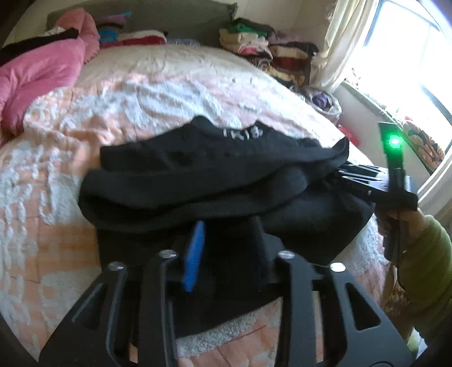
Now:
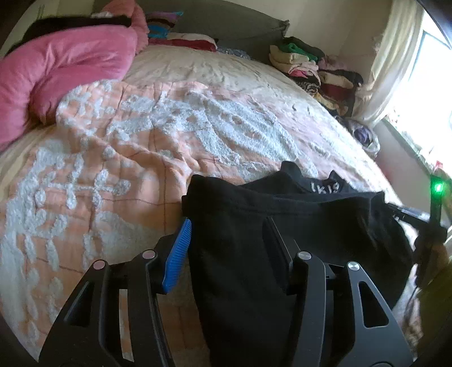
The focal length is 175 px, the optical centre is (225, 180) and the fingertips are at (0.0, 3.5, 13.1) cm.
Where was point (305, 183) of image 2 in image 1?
[214, 130]
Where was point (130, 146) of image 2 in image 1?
[74, 130]
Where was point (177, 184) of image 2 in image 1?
[100, 144]
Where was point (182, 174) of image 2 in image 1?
[105, 138]
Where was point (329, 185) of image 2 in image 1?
[246, 130]
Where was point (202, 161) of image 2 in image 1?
[124, 128]
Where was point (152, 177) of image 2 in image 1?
[85, 145]
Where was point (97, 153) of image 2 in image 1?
[52, 139]
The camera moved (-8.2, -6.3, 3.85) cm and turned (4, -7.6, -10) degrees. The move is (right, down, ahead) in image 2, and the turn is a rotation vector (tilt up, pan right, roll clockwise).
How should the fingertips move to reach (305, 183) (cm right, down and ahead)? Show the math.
Same point in image 1: (214, 130)
Lens distortion: too large to triangulate
Depth by eye ≈ 22.9 cm
Right of the camera ≈ 11.3 cm
Down from the camera ≈ 0.5 cm
From the fingertips = (right, down, depth) − fingertips = (11.3, 0.5, 22.9) − (0.0, 3.5, 13.1) = (11.3, -3.0, 9.8) cm
Between the fingers? no
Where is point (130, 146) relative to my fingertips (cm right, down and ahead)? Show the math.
Same point in image 1: (74, 130)
Lens distortion: too large to triangulate
Depth by eye ≈ 19.3 cm
Right of the camera ≈ -11.9 cm
Down from the camera ≈ -4.3 cm
From the fingertips = (right, down, depth) − fingertips = (-11.9, -4.3, 19.3) − (0.0, 3.5, 13.1) = (-11.9, -7.8, 6.2) cm
Between the fingers? no
